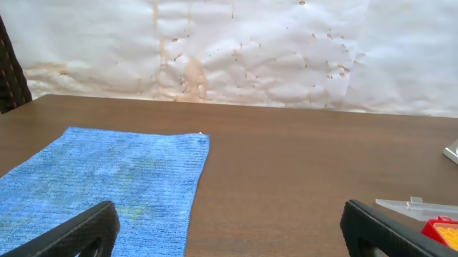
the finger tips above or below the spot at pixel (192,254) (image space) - Above.
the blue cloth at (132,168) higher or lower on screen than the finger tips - Higher.
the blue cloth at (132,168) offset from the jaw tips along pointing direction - 9.0 in.
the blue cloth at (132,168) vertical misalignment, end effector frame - Down 6.0 in.
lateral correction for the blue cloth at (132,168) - Left.
